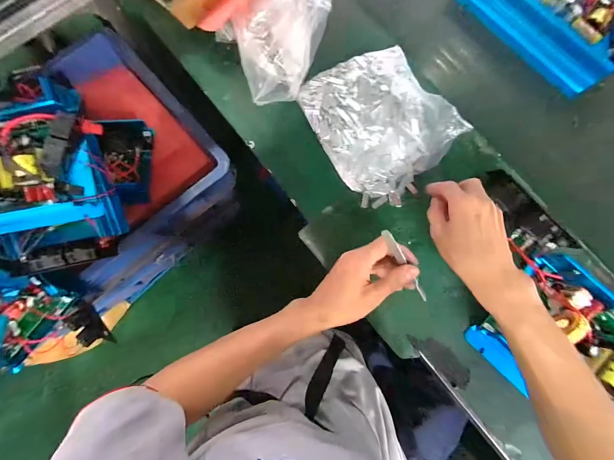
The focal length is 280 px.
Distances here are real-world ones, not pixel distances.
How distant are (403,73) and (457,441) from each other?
566mm

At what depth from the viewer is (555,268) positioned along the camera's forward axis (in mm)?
360

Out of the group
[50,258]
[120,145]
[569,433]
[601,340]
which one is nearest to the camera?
[569,433]

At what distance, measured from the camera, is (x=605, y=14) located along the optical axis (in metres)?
0.398

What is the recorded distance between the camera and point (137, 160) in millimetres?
527

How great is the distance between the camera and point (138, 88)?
668 mm

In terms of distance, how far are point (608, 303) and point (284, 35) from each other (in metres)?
0.539

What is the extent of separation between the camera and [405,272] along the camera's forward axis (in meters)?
0.321

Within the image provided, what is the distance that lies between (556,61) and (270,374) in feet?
2.213

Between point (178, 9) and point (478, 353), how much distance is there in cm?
60.7

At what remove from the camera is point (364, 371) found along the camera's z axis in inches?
17.75

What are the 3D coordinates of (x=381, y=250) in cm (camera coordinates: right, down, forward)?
(8.6, 2.3, 31.9)

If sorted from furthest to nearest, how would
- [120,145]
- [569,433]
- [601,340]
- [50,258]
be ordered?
[120,145] > [50,258] > [601,340] > [569,433]

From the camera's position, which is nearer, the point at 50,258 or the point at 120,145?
the point at 50,258

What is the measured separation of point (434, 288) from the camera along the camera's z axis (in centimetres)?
38.8

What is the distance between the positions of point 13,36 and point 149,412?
0.674 meters

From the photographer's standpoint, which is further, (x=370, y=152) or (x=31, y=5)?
(x=31, y=5)

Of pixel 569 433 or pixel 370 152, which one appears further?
pixel 370 152

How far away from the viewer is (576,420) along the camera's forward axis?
24.0 cm

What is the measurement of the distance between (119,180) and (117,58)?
0.318m

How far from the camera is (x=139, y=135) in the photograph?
522 mm

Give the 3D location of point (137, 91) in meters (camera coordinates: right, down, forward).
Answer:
(-0.408, -0.334, 0.671)

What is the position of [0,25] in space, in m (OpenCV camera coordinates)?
(-0.514, -0.342, 0.466)
